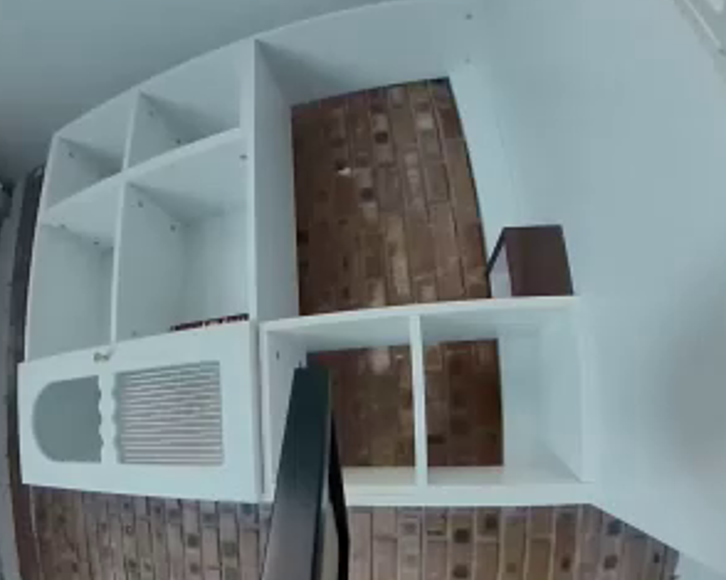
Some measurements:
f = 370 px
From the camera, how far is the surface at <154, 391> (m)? 0.587m
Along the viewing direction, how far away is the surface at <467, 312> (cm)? 57.4cm
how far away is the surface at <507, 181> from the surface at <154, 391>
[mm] 861mm
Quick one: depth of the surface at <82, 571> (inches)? 29.5in
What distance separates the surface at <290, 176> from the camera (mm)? 948mm
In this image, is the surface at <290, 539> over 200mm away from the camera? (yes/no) No
